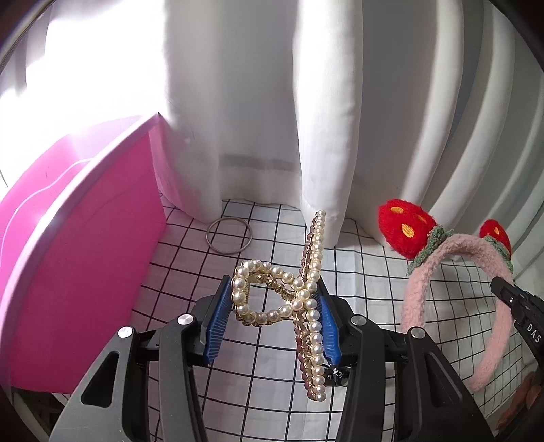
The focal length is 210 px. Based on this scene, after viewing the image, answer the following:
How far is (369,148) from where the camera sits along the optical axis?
0.849 feet

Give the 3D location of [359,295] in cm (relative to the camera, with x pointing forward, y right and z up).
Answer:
(26.6, 12.2, -9.4)

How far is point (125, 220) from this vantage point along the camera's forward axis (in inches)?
7.69

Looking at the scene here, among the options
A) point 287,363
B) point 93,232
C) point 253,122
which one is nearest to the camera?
point 93,232

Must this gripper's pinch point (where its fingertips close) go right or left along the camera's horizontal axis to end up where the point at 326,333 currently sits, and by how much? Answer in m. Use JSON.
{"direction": "right", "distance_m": 0.024}

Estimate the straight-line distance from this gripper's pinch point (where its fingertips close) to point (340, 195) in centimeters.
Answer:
15.5

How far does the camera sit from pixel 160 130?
0.700 feet

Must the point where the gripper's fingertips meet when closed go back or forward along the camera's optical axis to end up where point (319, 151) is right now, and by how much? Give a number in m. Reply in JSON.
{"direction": "forward", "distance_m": 0.082}

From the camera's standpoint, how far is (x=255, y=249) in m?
0.308

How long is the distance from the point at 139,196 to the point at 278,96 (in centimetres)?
21.9

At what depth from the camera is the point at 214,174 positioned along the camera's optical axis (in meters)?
0.288

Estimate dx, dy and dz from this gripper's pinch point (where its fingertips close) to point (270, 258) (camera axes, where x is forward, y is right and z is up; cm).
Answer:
(16.9, -0.3, -0.8)

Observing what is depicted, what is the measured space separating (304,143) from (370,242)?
206 millimetres

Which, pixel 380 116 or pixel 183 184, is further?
pixel 183 184

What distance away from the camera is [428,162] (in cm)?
19.4

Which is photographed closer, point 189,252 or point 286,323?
point 286,323

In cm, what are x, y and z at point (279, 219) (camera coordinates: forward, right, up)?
(35.2, 1.2, 1.6)

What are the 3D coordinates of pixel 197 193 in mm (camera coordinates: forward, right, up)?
(293, -110, 51)

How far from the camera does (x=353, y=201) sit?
34.0cm

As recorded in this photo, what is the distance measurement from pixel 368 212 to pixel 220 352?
12.01 inches

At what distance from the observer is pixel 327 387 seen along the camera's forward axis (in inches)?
7.29

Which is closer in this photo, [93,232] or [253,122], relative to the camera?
[93,232]

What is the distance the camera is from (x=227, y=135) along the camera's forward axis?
0.293m

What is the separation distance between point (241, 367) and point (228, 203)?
269 millimetres

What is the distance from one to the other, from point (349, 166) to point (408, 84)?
12.7 centimetres

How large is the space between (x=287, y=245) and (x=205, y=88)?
0.247 meters

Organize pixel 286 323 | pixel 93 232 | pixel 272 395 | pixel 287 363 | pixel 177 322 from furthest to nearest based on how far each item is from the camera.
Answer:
pixel 286 323 > pixel 287 363 > pixel 272 395 > pixel 93 232 > pixel 177 322
